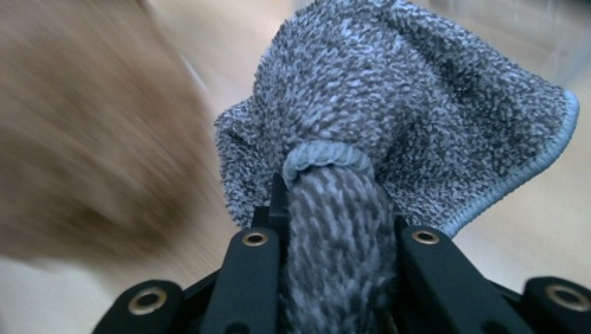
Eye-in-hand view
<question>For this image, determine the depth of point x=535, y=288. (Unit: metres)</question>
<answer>Estimated at 0.06 m.</answer>
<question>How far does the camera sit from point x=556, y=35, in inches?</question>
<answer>It's 14 in away.</answer>
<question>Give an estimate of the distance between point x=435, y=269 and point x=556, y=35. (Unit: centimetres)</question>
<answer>44 cm</answer>
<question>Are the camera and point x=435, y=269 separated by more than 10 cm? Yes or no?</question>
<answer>No.</answer>
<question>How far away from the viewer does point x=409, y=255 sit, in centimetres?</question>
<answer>7 cm from the camera.</answer>
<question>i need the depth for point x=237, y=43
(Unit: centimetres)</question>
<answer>I'd say 32 cm.</answer>
